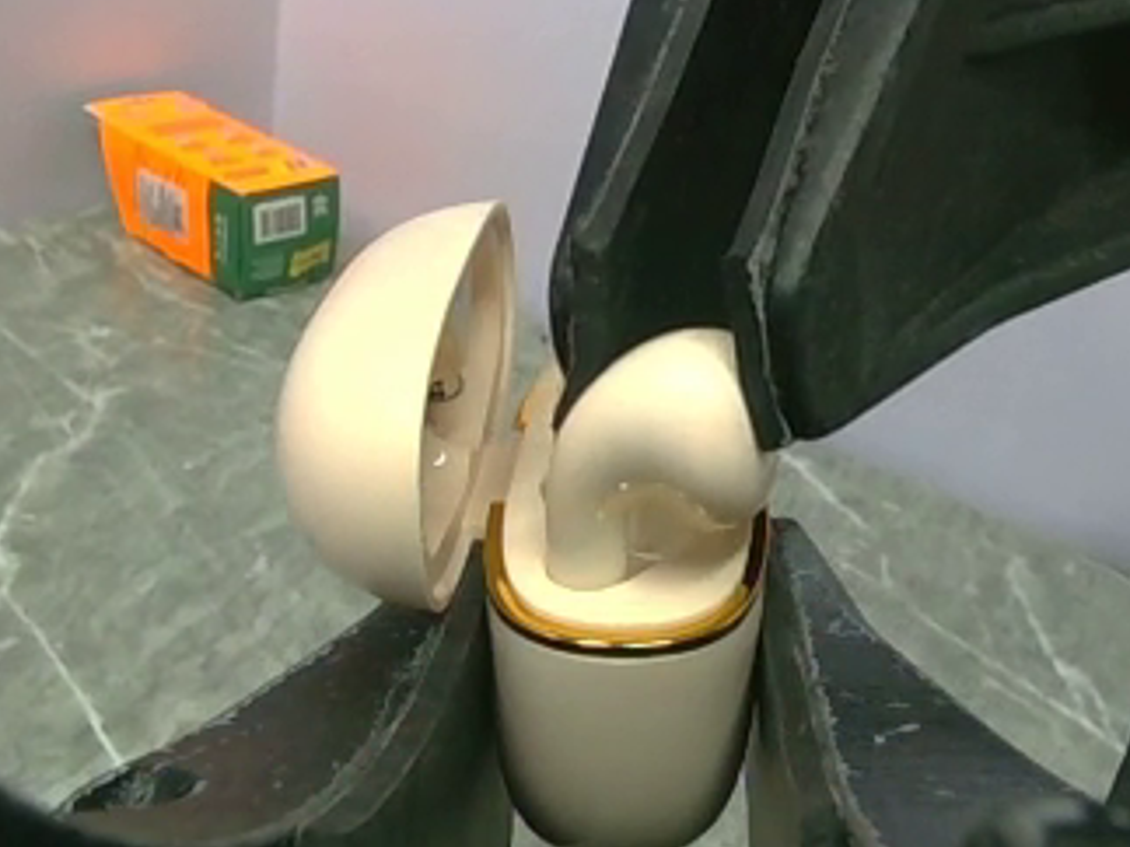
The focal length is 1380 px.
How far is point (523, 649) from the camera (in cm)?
10.5
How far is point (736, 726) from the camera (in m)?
0.11
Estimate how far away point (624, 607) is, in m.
0.10
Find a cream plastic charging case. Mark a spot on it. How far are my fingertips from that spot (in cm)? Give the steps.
Where the fingertips would meet: pixel (647, 543), depth ≈ 14.9 cm
Cream plastic charging case: pixel (624, 659), depth ≈ 10.1 cm
Forward = object depth - fingertip depth = 10.1 - 14.9 = -4.8 cm
Right of the fingertips ≈ 0.0 cm
Down from the fingertips ≈ 0.3 cm
Distance = sqrt(forward^2 + right^2 + down^2) = sqrt((-4.8)^2 + 0.0^2 + 0.3^2) = 4.8 cm
